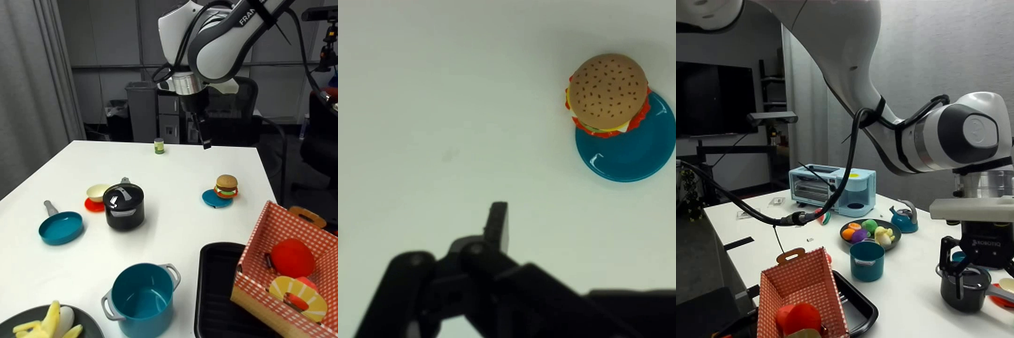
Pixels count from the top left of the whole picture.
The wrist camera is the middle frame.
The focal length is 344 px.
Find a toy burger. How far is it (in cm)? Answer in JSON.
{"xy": [609, 91], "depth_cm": 29.0}
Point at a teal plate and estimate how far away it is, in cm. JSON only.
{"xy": [634, 155], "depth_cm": 35.4}
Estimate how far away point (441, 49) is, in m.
0.397
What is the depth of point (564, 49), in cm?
36.8
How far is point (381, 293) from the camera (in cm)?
9.4
